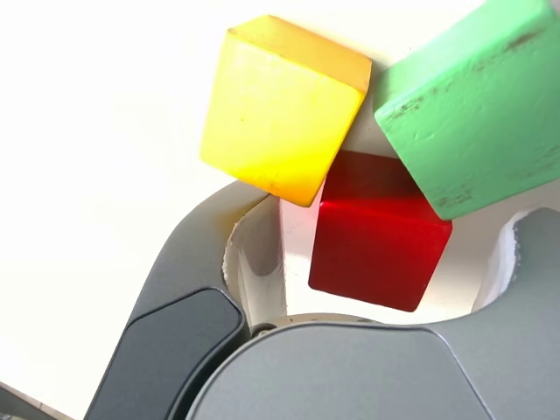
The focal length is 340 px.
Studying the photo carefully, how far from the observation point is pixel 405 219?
0.103 meters

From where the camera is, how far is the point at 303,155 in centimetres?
9.9

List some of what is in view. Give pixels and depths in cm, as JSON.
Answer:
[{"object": "green cube", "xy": [477, 101], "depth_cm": 8.0}, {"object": "red cube", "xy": [378, 233], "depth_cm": 10.8}, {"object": "yellow cube", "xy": [280, 110], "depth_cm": 9.3}]

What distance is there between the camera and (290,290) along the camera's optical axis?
0.634 feet

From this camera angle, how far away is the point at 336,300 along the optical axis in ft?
0.620

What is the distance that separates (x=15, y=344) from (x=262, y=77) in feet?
1.385

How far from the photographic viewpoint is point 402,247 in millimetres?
108

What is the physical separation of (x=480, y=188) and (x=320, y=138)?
0.148ft

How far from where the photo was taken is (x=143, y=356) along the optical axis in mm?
63

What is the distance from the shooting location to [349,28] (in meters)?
0.112

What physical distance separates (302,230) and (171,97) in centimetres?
8.3

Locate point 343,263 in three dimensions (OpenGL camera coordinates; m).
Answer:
(0.023, -0.018, -0.117)

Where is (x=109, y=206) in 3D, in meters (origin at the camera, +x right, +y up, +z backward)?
(-0.095, 0.002, -0.193)

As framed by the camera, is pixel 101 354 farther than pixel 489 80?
Yes

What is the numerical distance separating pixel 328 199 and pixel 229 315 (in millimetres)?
55

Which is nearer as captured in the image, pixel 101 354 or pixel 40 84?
pixel 40 84

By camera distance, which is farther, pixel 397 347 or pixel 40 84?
pixel 40 84

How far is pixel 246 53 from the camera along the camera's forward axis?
8.8 cm
